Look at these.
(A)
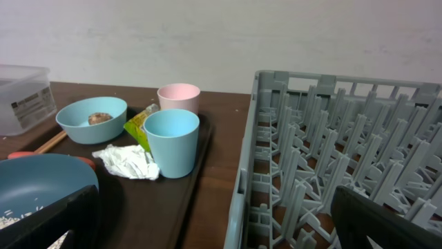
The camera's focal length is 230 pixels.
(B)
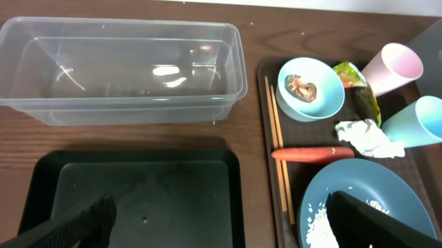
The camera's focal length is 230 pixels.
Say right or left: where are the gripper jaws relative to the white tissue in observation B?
Left
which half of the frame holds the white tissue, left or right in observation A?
Left
